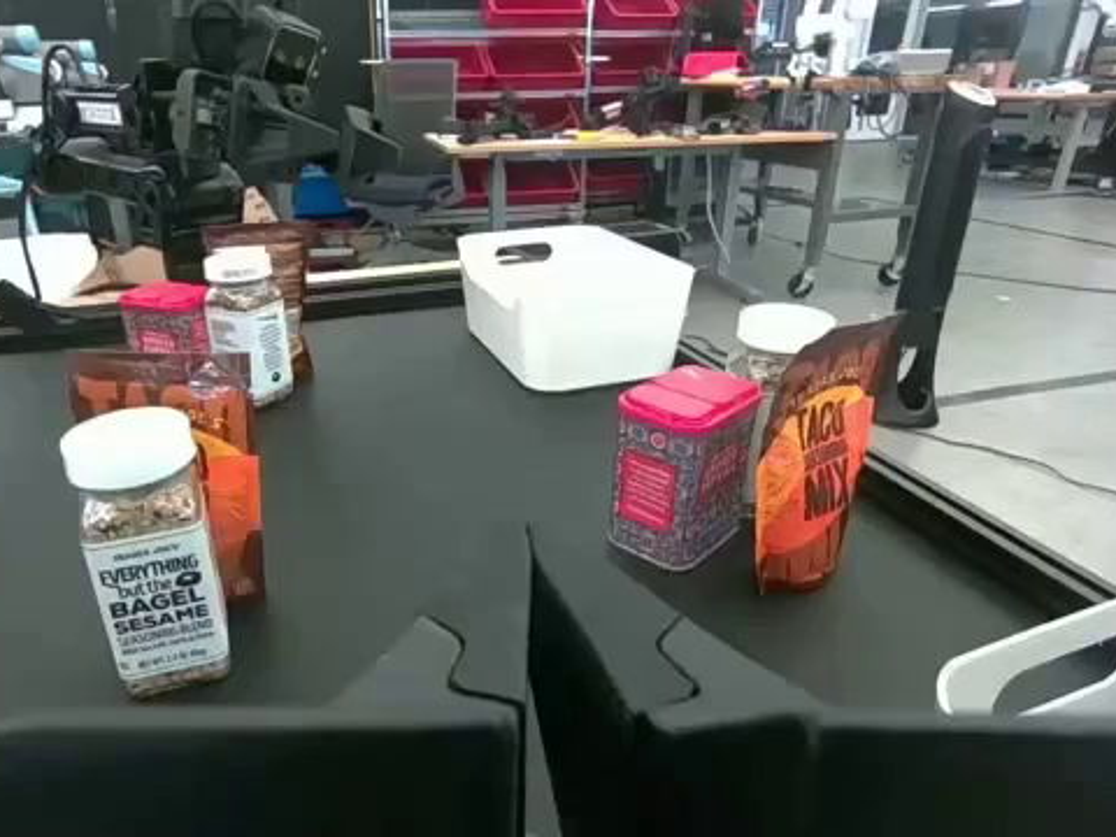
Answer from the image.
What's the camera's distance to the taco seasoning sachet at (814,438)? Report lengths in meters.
around 0.328m
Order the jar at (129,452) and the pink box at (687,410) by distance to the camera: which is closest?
the jar
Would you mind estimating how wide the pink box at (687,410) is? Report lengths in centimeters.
around 6.5cm
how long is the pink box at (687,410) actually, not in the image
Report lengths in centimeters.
around 9.7cm
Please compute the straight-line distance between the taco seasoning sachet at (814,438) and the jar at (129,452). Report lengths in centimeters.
around 27.9cm
